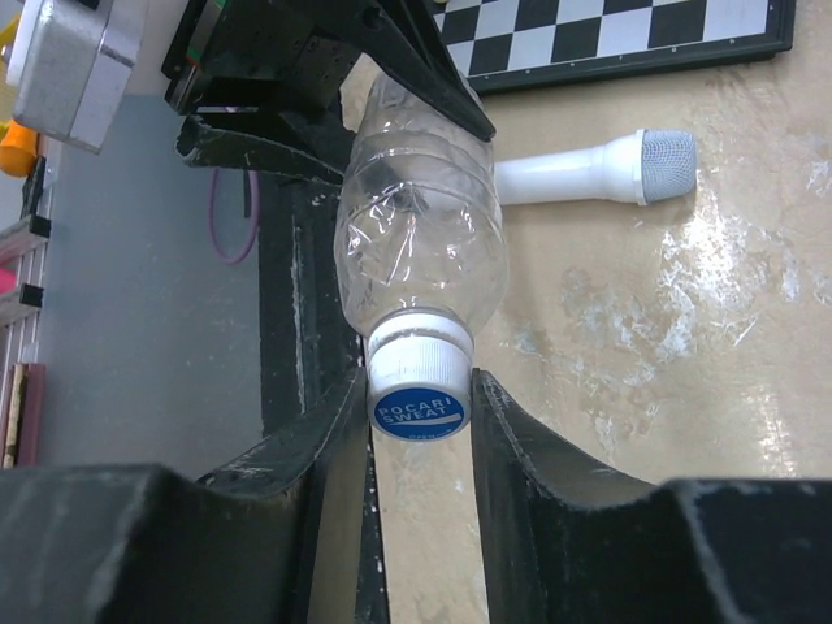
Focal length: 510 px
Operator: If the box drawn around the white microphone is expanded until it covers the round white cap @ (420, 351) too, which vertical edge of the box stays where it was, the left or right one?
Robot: right
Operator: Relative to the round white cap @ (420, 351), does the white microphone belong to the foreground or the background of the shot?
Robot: the background
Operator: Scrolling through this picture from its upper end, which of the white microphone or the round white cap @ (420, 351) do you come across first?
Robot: the white microphone
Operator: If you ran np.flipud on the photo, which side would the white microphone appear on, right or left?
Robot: right
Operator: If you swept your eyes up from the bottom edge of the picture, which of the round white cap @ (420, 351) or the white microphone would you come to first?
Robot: the round white cap
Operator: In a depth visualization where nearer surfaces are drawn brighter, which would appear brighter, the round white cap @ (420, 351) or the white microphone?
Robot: the round white cap
